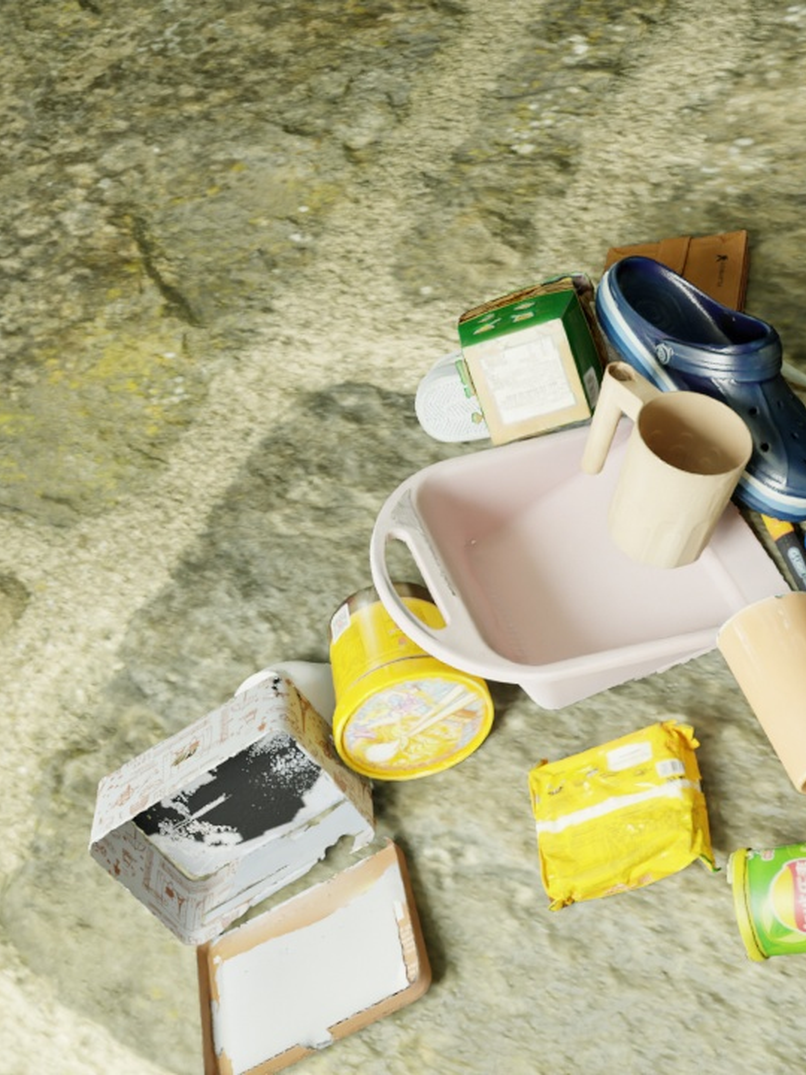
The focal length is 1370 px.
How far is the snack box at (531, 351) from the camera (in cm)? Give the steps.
Endpoints: (517, 291), (553, 430)
Actual size ≈ 11.0 cm
Size in the image = √((553 - 517)² + (430 - 291)²) = 144 px
Distance from the camera = focal length · actual size / size in the image = 1370 · 11.0 / 144 = 104.7 cm
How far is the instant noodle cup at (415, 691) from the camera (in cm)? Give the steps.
Endpoints: (407, 583), (407, 780)
Actual size ≈ 15.0 cm
Size in the image = 780 - 583 = 197 px
Distance from the camera = focal length · actual size / size in the image = 1370 · 15.0 / 197 = 104.3 cm
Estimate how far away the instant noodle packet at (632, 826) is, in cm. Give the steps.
Endpoints: (537, 843), (706, 798)
Actual size ≈ 12.2 cm
Size in the image = √((706 - 537)² + (843 - 798)²) = 175 px
Distance from the camera = focal length · actual size / size in the image = 1370 · 12.2 / 175 = 95.5 cm
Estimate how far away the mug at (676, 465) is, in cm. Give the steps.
Endpoints: (699, 393), (632, 559)
Actual size ≈ 12.9 cm
Size in the image = √((699 - 632)² + (559 - 393)²) = 179 px
Distance from the camera = focal length · actual size / size in the image = 1370 · 12.9 / 179 = 98.7 cm
